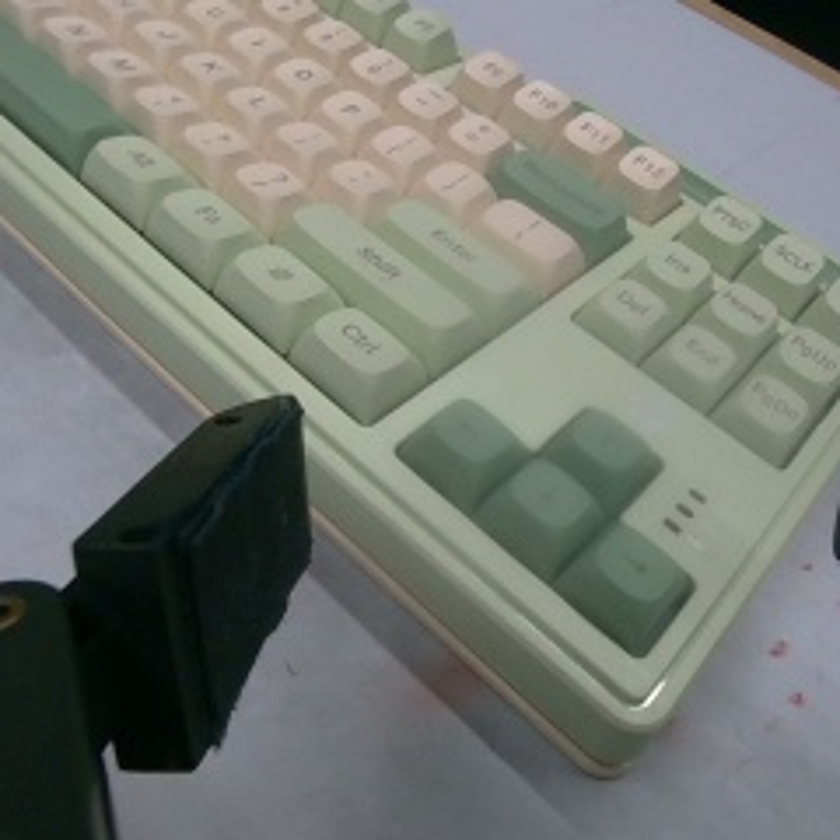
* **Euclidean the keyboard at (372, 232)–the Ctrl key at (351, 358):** 4.4 cm.
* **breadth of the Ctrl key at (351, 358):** 2.3 cm.
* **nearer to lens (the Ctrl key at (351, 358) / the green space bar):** The Ctrl key.
